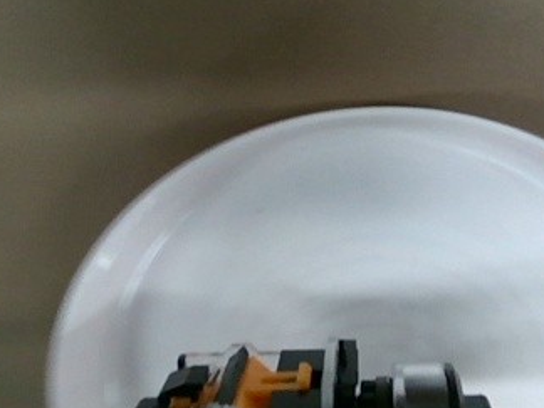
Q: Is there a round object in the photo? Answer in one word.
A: Yes
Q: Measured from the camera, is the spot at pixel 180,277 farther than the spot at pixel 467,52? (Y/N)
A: Y.
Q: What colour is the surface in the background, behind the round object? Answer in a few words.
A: Brown
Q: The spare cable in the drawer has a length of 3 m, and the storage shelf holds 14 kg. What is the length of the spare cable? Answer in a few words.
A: 3 m
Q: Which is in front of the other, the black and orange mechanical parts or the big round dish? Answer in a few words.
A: The mechanical parts
